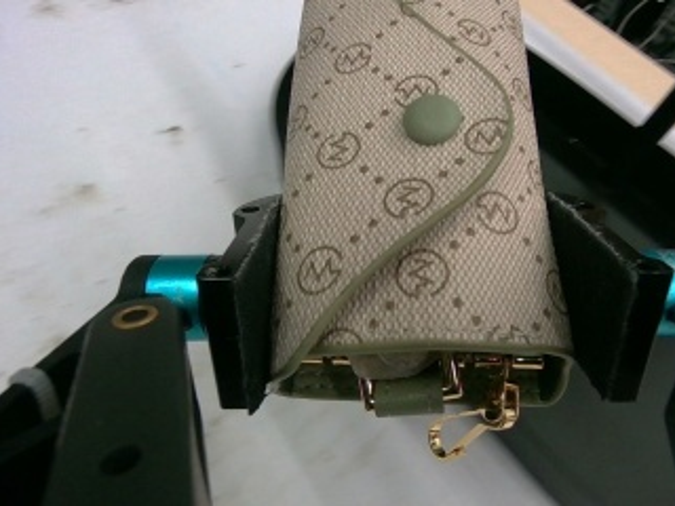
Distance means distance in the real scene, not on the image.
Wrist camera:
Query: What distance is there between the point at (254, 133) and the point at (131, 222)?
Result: Roughly 2.9 inches
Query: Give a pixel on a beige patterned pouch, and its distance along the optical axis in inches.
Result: (410, 180), 3.4 inches
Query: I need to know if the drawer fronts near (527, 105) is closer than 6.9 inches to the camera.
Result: No drawer fronts in view, so I can't say.
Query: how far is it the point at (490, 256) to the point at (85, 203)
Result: Roughly 7.6 inches
